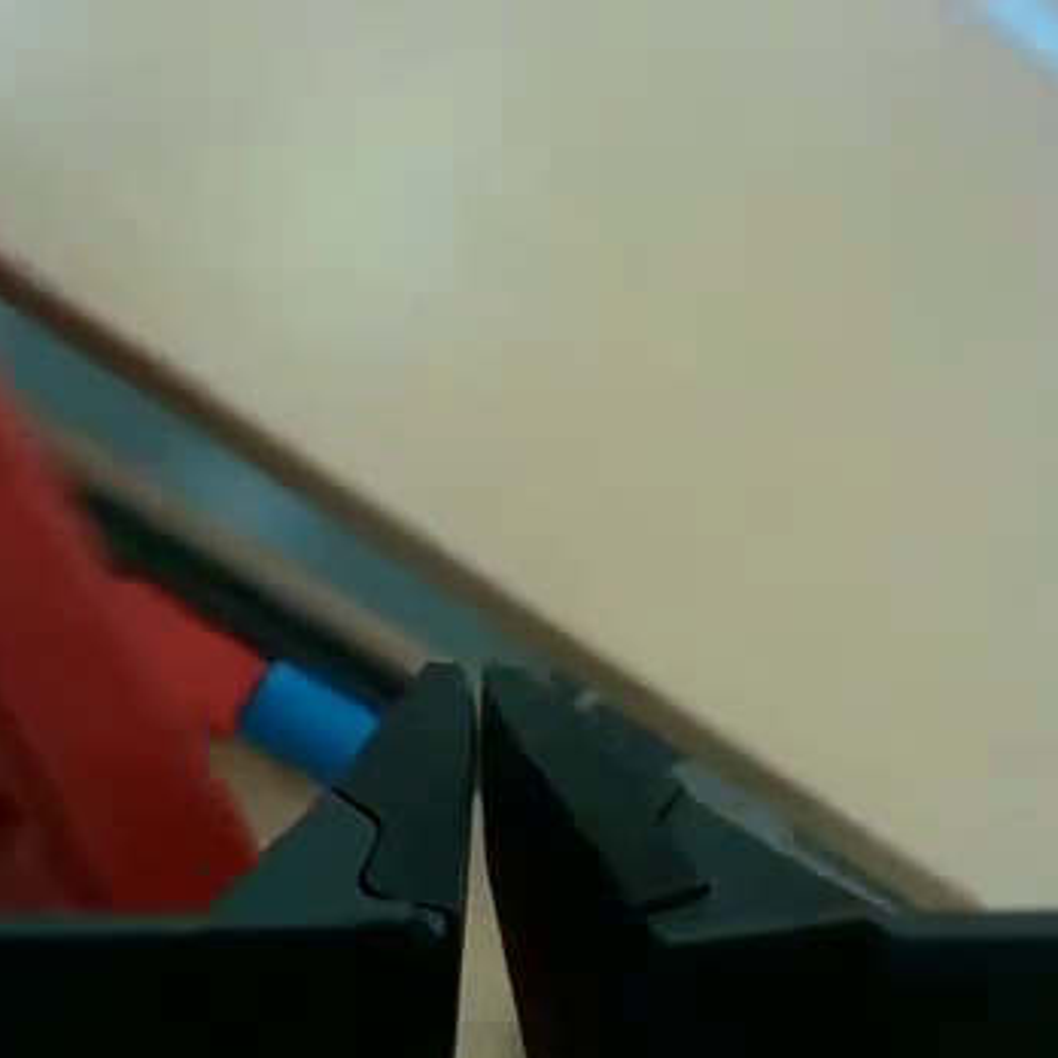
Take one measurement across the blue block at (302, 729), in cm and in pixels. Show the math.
Actual size ≈ 3.3 cm
Endpoints: (283, 765), (329, 682)
Apparent size = √((329 − 283)² + (765 − 682)²) = 95 px
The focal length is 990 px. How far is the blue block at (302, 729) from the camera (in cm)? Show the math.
Distance = focal length × actual size / apparent size = 990 × 3.3 / 95 = 34.4 cm
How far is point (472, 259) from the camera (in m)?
0.43
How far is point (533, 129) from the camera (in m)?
0.48
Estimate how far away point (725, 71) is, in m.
0.55
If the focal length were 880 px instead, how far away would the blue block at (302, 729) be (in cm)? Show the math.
Distance = focal length × actual size / apparent size = 880 × 3.3 / 95 = 30.6 cm
